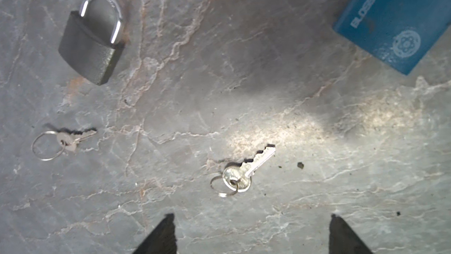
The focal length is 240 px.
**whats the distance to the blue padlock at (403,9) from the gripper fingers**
about 0.101 m

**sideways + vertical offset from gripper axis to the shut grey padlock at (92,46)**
0.090 m left; 0.050 m up

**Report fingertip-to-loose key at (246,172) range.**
about 0.056 m

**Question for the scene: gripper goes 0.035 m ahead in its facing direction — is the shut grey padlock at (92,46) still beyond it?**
yes

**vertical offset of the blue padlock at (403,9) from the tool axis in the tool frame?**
0.074 m up

